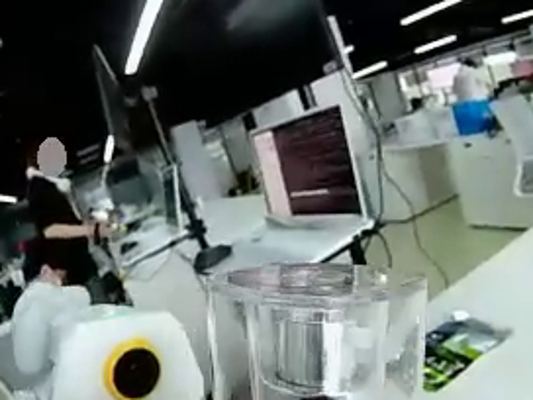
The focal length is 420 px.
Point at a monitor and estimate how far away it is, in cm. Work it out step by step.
Pixel: (306, 165)
Opposite edges: (294, 118), (318, 213)
Size in the image = √((318 − 294)² + (213 − 118)²) = 98 px
Physical size ≈ 21.1 cm
Depth = focal length × physical size / size in the image = 420 × 21.1 / 98 = 90.4 cm
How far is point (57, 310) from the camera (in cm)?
15.5
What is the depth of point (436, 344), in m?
0.573
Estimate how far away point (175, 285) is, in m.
1.707
